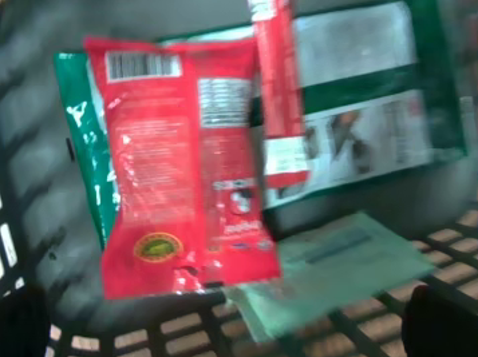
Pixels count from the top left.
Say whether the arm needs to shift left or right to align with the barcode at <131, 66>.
left
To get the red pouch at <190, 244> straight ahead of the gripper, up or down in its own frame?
down
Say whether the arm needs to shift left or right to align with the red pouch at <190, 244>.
left
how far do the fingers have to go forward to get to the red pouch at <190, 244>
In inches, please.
5.8 in
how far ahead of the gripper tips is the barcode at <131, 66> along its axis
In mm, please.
185 mm
